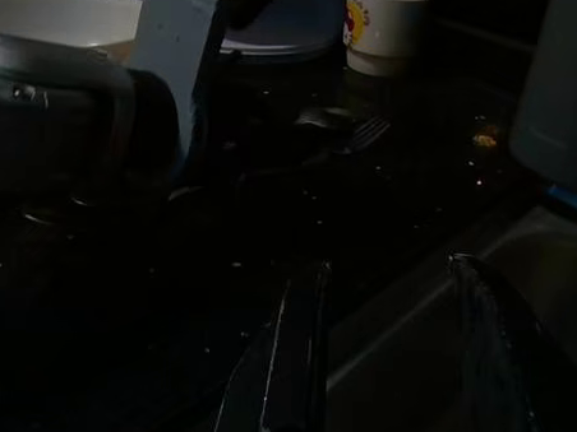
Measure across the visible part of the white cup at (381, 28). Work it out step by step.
True size: about 7.8 cm
Opposite edges: (345, 24), (420, 33)
Apparent size = sqrt((420 - 345)^2 + (33 - 24)^2) = 76 px
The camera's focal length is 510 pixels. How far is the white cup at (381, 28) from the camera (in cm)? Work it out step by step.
Distance from the camera = focal length * true size / apparent size = 510 * 7.8 / 76 = 52.3 cm
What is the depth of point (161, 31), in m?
0.239
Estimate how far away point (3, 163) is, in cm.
17.9
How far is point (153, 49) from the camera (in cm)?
24.3
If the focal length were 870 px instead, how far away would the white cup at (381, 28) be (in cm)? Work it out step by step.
Distance from the camera = focal length * true size / apparent size = 870 * 7.8 / 76 = 89.3 cm
